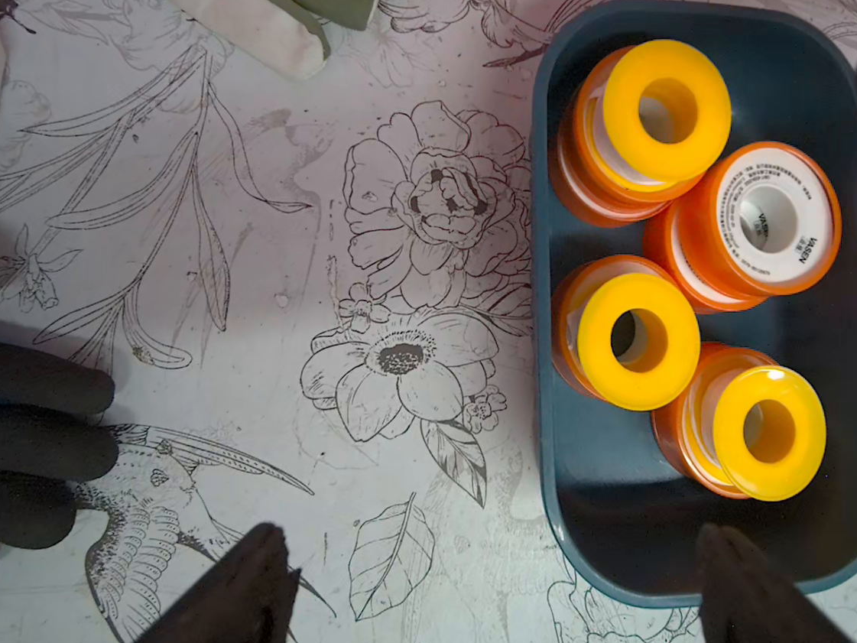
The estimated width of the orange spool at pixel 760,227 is 8 cm.
